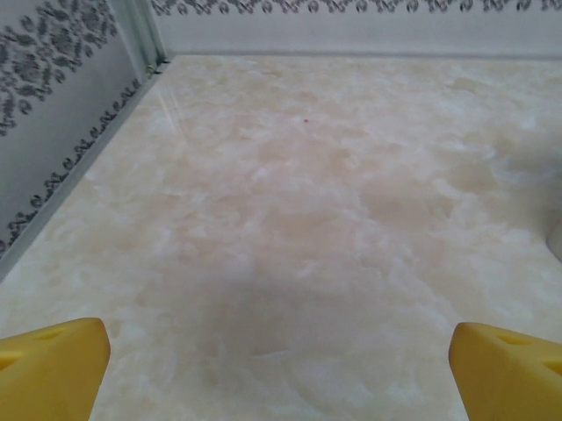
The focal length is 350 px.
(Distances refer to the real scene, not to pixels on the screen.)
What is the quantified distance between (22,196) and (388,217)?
359mm

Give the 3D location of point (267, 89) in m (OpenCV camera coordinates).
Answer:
(-0.009, -0.143, 0.398)

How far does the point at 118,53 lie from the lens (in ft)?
1.54

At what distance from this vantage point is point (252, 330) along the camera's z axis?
0.22 meters

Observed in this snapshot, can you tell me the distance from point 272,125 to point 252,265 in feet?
0.54

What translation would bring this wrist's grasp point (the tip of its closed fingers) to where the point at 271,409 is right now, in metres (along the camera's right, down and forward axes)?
(-0.003, 0.075, 0.097)

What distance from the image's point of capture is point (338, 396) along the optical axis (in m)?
0.19

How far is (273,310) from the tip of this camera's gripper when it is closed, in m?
0.14

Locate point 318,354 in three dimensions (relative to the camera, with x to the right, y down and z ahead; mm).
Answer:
(26, 85, 207)

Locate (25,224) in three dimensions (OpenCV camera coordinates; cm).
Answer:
(-26.1, 1.2, 35.8)

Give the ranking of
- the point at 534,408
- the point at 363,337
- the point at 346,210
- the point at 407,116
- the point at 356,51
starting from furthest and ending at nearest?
1. the point at 356,51
2. the point at 407,116
3. the point at 346,210
4. the point at 363,337
5. the point at 534,408

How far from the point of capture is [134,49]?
0.49 meters

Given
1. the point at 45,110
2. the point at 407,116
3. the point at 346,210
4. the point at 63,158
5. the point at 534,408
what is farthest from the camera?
the point at 63,158

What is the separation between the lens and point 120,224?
28.7 cm

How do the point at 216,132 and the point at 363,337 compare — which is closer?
the point at 363,337

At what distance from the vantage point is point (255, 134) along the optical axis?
13.70 inches

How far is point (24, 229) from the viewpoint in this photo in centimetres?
35.5

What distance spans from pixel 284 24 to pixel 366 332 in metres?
0.41

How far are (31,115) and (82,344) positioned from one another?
1.196ft

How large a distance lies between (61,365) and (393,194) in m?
0.26

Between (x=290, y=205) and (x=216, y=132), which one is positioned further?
(x=216, y=132)

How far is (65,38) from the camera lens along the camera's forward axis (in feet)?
1.26

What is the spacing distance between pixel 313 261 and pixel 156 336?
0.382 ft

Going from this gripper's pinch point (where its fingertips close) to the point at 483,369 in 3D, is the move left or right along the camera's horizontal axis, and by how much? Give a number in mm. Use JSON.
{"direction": "right", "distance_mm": 48}

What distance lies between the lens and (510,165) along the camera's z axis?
0.29 metres

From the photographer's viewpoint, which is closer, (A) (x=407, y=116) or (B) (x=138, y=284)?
(B) (x=138, y=284)

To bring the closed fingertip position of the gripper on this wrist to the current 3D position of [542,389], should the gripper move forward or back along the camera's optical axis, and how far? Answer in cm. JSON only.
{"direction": "back", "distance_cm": 3.0}
